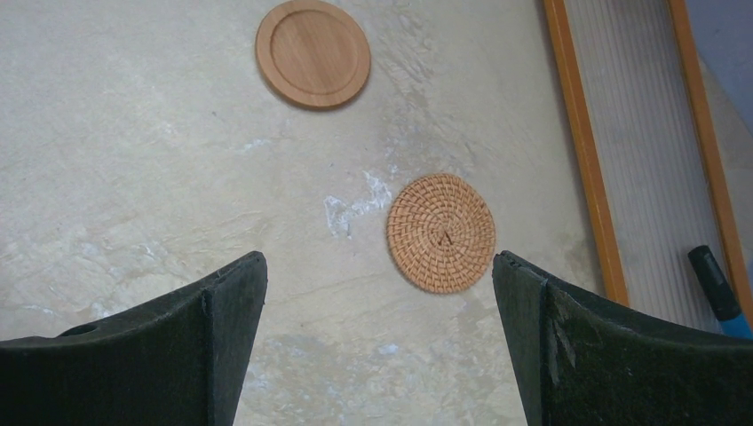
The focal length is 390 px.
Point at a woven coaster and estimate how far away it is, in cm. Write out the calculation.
Pixel: (440, 222)
Opposite edges: (400, 193), (482, 275)
Span in pixels = √((482 - 400)² + (275 - 193)²) = 116 px
Real span ≈ 10.0 cm
Distance = focal length · real span / span in pixels = 390 · 10.0 / 116 = 33.6 cm
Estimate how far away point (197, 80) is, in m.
0.279
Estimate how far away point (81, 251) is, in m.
0.248
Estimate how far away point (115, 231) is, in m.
0.255
